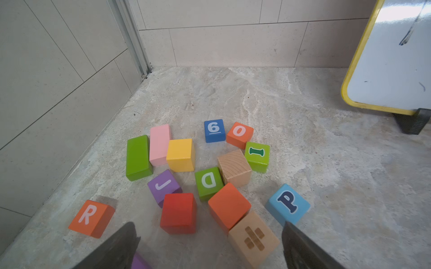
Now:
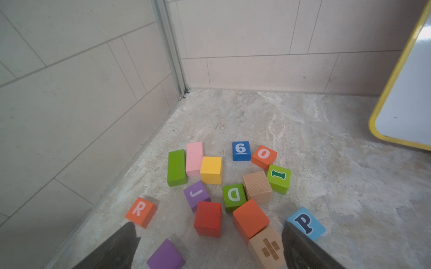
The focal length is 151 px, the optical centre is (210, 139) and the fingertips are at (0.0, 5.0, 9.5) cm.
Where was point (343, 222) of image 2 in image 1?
[325, 194]
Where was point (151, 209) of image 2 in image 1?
[106, 212]
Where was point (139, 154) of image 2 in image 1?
[91, 146]
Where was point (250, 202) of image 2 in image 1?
[227, 186]
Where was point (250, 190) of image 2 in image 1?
[227, 173]
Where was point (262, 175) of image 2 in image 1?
[240, 154]
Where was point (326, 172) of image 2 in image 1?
[304, 144]
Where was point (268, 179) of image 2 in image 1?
[246, 157]
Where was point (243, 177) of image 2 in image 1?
[218, 159]
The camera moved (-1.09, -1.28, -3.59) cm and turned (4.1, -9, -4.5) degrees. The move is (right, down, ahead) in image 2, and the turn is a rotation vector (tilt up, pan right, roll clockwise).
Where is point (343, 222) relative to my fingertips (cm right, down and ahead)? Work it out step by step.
Match in image 1: (325, 194)
Lens distortion: small
Without the rotation = (325, 194) rotated by (-4.1, 9, 4.5) degrees = (367, 228)
Disparity in x = 367 - 343 = 24 px
Pixels from centre = 367 - 210 = 157 px
Depth = (focal length * move right - pixels from centre * move ahead) / disparity = (151 * (-1.09) - 157 * (-3.59)) / 24 = (-164.59 - (-563.63)) / 24 = 399.04 / 24 = 16.6 cm
Right of the camera ≈ 14.7 cm
Down from the camera ≈ 8.6 cm
From the fingertips = (right, down, depth) - fingertips = (14.7, 8.6, 16.6) - (0.0, 5.0, 9.5) = (14.7, 3.6, 7.1) cm
Between the fingers? no
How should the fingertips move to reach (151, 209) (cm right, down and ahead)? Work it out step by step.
Match in image 1: (106, 212)
Lens distortion: small
Without the rotation = (106, 212) rotated by (-4.1, 9, 4.5) degrees = (130, 211)
Disparity in x = 130 - 151 = -21 px
Pixels from centre = 130 - 210 = -80 px
Depth = (focal length * move right - pixels from centre * move ahead) / disparity = (151 * (-1.09) - (-80) * (-3.59)) / (-21) = (-164.59 - 287.2) / (-21) = -451.79 / (-21) = 21.5 cm
Right of the camera ≈ -8.3 cm
Down from the camera ≈ 9.3 cm
From the fingertips = (right, down, depth) - fingertips = (-8.3, 9.3, 21.5) - (0.0, 5.0, 9.5) = (-8.3, 4.3, 12.0) cm
Between the fingers? no
